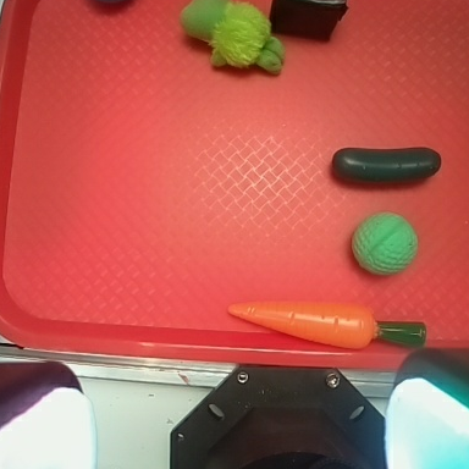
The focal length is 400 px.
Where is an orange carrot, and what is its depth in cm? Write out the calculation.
Position in the image: (309, 323)
Opposite edges: (246, 320), (425, 330)
Apparent size = sqrt((425 - 246)**2 + (330 - 320)**2) = 179 px
Actual size ~ 12.1 cm
Depth = focal length * actual size / apparent size = 400 * 12.1 / 179 = 27.0 cm
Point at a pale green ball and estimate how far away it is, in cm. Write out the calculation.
Position in the image: (386, 244)
Opposite edges: (352, 244), (418, 244)
Apparent size = 418 - 352 = 66 px
Actual size ~ 4.1 cm
Depth = focal length * actual size / apparent size = 400 * 4.1 / 66 = 24.8 cm
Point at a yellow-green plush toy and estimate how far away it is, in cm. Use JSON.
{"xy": [231, 29], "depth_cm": 27.4}
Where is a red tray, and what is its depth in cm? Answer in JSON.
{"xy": [160, 224], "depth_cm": 29.5}
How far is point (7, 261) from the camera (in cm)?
29.6
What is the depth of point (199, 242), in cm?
29.3
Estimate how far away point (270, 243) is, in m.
0.29
